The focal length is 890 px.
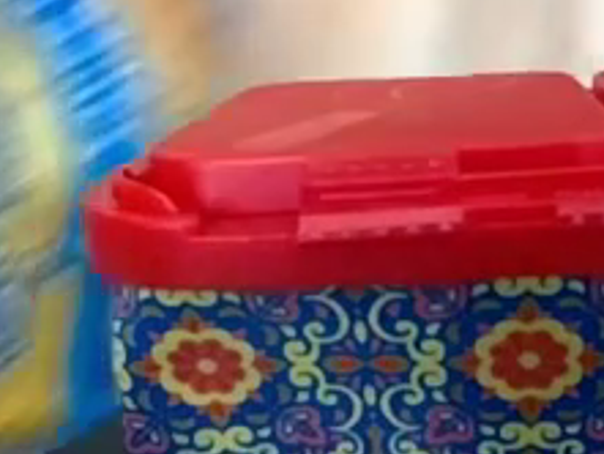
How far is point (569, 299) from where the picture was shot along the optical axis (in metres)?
0.054

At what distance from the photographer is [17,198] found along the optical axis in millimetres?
183

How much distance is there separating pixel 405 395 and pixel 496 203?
14 millimetres

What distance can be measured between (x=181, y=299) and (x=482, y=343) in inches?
0.78

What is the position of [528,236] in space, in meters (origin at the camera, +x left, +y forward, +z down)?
(-0.014, 0.054, 0.001)

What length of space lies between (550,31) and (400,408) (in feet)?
1.017

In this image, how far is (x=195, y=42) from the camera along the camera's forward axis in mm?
221

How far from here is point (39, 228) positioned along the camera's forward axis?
7.32 inches

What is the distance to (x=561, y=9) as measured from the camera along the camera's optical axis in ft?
1.142

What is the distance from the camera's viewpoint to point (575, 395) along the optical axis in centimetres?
5.6

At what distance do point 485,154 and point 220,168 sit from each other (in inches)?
0.68

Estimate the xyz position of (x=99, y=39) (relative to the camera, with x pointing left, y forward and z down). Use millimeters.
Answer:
(43, 203, -41)

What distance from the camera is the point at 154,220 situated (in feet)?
0.196

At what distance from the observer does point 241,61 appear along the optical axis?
261mm

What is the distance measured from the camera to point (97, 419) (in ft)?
0.647

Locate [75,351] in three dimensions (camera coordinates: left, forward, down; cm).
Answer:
(4.6, 19.2, 2.6)
